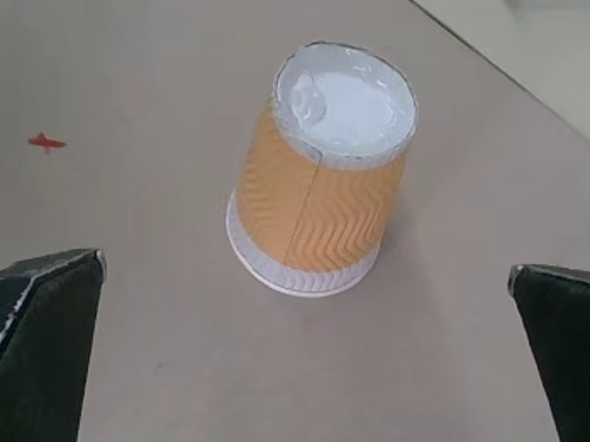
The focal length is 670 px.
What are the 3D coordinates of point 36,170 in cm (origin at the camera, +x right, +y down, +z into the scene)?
(-11.3, -2.2, 28.8)

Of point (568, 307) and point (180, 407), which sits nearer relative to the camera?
point (568, 307)

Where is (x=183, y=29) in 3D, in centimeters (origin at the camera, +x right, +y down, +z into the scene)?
(-5.8, -10.0, 34.9)

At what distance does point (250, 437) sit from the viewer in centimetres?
24.8

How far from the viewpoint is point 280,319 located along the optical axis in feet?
0.90

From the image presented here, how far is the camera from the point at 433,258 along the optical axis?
0.30m

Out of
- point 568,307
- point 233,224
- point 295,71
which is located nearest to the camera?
point 568,307

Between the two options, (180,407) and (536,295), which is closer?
(536,295)

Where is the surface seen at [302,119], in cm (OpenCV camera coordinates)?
(0.3, -3.5, 23.1)

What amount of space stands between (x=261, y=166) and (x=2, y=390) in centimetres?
19.1

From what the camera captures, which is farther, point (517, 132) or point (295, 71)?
point (517, 132)

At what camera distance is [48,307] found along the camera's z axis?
7.6 centimetres

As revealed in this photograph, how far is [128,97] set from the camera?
319 mm

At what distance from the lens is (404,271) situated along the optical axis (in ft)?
0.98

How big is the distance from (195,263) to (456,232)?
12.1 cm

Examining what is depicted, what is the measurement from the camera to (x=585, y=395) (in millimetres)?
85

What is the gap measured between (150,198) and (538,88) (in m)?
0.22

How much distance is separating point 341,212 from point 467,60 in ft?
0.59

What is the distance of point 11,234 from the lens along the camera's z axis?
0.27 m

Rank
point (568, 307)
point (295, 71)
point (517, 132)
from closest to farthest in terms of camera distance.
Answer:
point (568, 307) < point (295, 71) < point (517, 132)

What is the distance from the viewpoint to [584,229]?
328 mm

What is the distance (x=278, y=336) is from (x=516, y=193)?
142 mm

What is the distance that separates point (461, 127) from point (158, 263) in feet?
0.57
